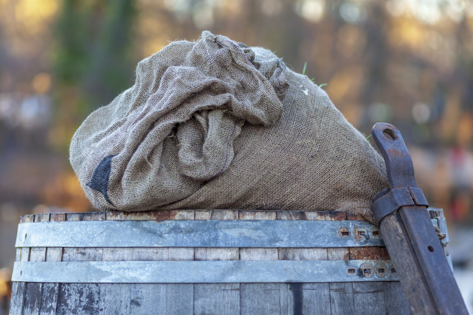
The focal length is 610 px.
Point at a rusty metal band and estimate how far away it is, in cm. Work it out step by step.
Position in the image: (200, 235)
Edge pixels: (18, 235), (435, 222)
Apparent size = sqrt((435 - 18)**2 + (235 - 222)**2) = 417 px
Physical size ~ 55.6 cm
Depth = focal length * physical size / apparent size = 610 * 55.6 / 417 = 81.3 cm
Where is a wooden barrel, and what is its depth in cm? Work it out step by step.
Position in the image: (205, 262)
Edge pixels: (16, 262), (443, 242)
Apparent size = sqrt((443 - 16)**2 + (262 - 242)**2) = 427 px
Physical size ~ 56.5 cm
Depth = focal length * physical size / apparent size = 610 * 56.5 / 427 = 80.7 cm
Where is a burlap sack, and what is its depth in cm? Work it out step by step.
Position in the image: (224, 137)
Edge pixels: (79, 128), (382, 158)
Apparent size = sqrt((382 - 79)**2 + (158 - 128)**2) = 304 px
Physical size ~ 43.8 cm
Depth = focal length * physical size / apparent size = 610 * 43.8 / 304 = 87.9 cm
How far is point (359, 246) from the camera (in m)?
0.832
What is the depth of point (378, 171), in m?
0.926
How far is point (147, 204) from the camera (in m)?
0.811
